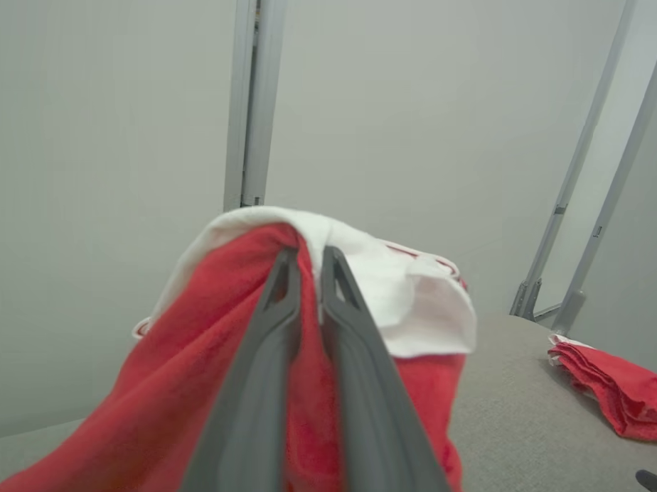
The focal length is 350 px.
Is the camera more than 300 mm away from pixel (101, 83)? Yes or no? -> Yes
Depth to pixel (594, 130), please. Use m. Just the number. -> 1.055
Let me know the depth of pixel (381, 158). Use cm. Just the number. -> 69.4
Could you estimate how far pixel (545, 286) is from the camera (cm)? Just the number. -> 124.6
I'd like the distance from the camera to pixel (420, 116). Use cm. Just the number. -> 70.4
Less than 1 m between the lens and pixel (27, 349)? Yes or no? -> Yes
